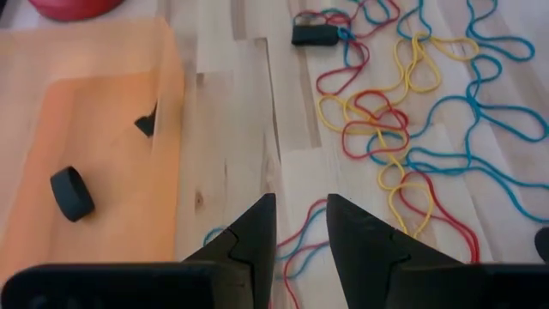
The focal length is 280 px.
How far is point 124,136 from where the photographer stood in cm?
29.8

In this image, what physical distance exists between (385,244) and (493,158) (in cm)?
28.0

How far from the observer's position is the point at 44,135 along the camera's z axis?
0.996ft

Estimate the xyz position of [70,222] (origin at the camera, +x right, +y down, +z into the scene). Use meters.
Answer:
(-0.199, 0.063, 0.266)

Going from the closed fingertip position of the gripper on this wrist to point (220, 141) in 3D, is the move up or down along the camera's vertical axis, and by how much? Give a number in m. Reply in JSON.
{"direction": "up", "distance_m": 0.036}

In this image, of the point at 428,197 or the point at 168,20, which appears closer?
the point at 428,197

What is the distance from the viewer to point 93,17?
36.7 centimetres

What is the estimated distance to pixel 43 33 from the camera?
0.283 metres

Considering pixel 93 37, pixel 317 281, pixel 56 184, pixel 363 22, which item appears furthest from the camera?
pixel 363 22

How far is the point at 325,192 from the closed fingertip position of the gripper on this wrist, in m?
0.163

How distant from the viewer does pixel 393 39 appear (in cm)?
33.3

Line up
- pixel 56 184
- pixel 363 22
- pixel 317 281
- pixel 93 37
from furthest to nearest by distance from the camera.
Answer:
pixel 363 22 → pixel 93 37 → pixel 56 184 → pixel 317 281

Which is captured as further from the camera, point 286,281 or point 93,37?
point 93,37

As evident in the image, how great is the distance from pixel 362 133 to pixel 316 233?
0.113m

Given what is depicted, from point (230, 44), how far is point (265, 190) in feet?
0.626

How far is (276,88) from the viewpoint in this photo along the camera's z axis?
0.314 metres

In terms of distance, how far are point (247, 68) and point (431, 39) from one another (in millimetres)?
223

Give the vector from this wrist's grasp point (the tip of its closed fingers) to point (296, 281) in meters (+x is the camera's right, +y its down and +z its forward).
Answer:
(0.007, 0.089, 0.130)

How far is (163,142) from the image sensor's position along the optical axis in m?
0.243

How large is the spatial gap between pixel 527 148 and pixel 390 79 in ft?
0.494

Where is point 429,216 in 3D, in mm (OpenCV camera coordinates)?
(140, 55, 254)

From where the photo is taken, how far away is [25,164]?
291 mm

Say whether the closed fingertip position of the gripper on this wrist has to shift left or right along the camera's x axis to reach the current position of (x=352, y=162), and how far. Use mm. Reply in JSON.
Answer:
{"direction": "right", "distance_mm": 66}

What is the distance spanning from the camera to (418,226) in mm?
252

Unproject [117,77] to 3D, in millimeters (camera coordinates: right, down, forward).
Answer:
(-189, -94, 328)

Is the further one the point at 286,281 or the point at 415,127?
the point at 415,127

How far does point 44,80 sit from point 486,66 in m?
0.513
